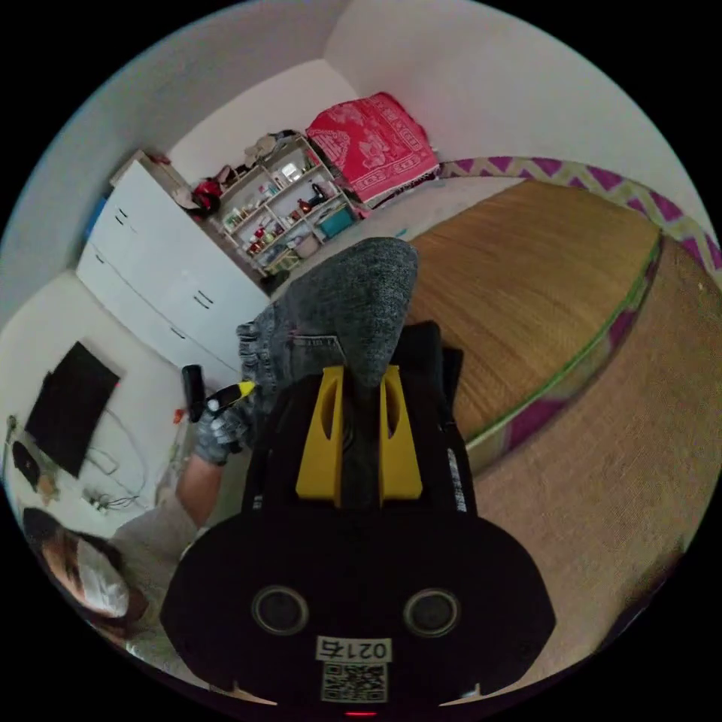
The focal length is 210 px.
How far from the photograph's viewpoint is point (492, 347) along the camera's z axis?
45.0 cm

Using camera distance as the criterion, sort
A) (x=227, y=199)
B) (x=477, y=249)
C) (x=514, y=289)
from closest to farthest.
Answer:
(x=514, y=289)
(x=477, y=249)
(x=227, y=199)

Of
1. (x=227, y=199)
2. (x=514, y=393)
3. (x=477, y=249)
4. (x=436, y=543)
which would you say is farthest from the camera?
(x=227, y=199)

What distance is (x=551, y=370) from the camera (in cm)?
34.2

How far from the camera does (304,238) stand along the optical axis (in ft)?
7.270

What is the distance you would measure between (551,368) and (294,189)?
9.181ft

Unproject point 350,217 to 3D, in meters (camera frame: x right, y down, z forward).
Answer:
(-0.144, -1.755, 2.156)

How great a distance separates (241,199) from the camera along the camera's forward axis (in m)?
1.776

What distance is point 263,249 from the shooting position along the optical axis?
2.122m

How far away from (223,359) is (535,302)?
2.735 m

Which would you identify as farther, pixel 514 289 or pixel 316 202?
pixel 316 202

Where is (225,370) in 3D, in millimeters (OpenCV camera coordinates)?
(-1682, 38, 2294)

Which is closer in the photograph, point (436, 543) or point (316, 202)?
point (436, 543)

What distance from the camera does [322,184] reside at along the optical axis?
1.884 meters

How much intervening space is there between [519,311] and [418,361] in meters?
0.323

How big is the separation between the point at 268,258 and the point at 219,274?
79.1cm

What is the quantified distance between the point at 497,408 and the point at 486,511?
197 millimetres

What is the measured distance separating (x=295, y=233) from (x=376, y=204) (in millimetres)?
1002

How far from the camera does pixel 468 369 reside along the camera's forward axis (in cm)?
45.5

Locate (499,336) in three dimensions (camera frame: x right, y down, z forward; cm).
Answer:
(33.2, -7.5, 45.5)

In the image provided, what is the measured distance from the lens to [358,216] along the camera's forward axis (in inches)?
81.49

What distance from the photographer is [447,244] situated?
2.667 feet
